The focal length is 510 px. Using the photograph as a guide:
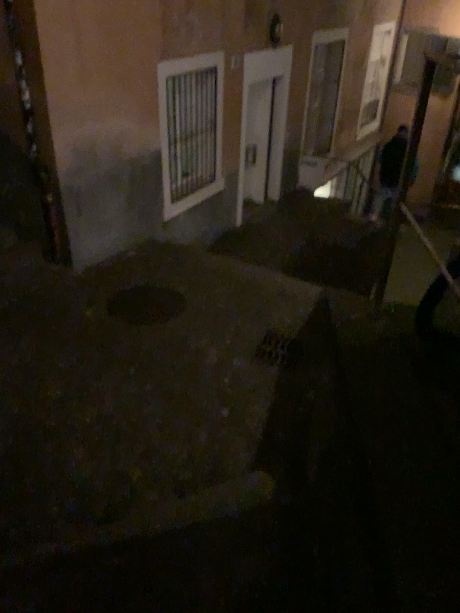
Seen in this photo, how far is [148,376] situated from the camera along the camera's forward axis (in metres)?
3.90

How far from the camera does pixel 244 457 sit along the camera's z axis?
3.16m

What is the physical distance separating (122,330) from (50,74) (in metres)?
2.30

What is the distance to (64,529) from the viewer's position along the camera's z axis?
8.63 feet

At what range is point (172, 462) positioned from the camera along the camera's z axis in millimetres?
3135

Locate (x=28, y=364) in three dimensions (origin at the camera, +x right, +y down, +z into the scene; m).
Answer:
(-1.55, 0.50, 3.95)

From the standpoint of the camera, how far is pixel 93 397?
3652 millimetres

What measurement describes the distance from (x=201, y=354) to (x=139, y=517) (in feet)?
5.45

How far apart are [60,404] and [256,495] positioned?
164 cm

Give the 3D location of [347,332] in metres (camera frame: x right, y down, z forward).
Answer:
(0.43, 0.12, 1.85)

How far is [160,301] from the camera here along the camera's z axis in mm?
4918

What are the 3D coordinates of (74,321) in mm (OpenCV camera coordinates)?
(-1368, 186, 4516)

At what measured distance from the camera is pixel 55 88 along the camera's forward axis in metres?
4.52

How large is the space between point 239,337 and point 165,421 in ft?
3.97

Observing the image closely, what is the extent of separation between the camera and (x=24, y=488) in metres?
2.92

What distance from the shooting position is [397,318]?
1930 millimetres
